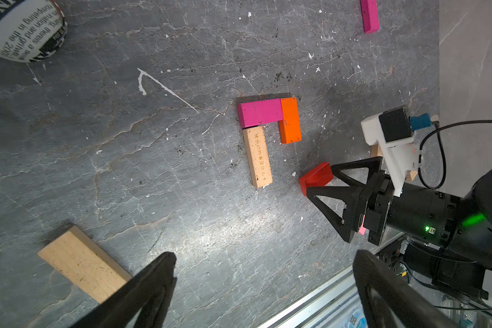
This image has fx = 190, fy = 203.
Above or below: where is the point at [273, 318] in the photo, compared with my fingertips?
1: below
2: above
1
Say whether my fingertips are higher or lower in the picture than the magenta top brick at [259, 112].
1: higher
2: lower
2
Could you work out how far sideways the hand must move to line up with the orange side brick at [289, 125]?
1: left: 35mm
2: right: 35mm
2
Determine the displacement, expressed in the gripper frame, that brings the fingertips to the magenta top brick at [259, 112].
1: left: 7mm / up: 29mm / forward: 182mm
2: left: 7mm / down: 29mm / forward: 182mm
1
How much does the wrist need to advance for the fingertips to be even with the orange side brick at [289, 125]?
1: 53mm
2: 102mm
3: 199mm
3
